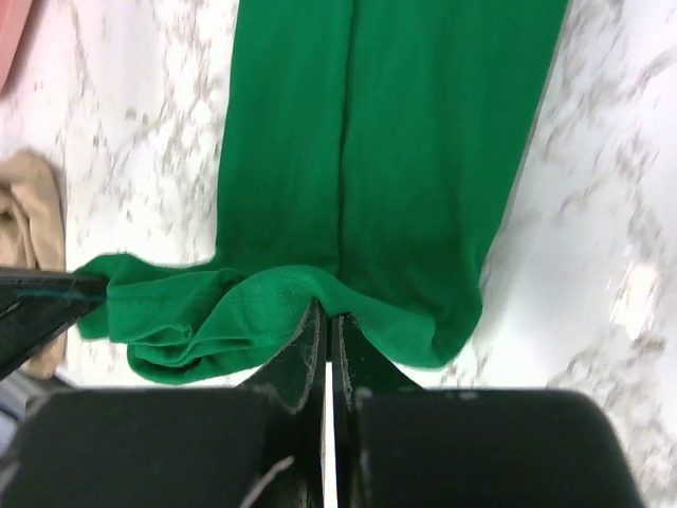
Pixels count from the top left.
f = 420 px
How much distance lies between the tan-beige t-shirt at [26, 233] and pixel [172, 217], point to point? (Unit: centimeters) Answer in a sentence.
Pixel [172, 217] lies at a distance from the tan-beige t-shirt at [26, 233] of about 20.6 centimeters.
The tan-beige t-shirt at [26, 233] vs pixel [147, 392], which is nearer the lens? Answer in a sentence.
Of the tan-beige t-shirt at [26, 233] and pixel [147, 392], the lower depth value goes to pixel [147, 392].
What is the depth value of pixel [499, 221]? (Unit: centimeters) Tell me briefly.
In camera coordinates, pixel [499, 221] has a depth of 21.6 centimeters.
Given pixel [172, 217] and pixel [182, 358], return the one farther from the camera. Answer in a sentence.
When pixel [172, 217] and pixel [182, 358] are compared by camera distance, the farther is pixel [172, 217].
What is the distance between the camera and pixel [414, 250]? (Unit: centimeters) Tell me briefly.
By my estimate, pixel [414, 250] is 23.7 centimeters from the camera.
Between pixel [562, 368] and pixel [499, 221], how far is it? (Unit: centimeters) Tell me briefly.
The distance separating pixel [499, 221] and pixel [562, 368] is roughly 8.2 centimeters.
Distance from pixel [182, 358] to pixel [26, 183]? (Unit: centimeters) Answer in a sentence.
The vector from pixel [26, 183] to pixel [182, 358] has a length of 36.9 centimeters.
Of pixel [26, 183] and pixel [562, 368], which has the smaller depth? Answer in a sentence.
Pixel [26, 183] and pixel [562, 368] differ in depth, and the closer of them is pixel [562, 368].
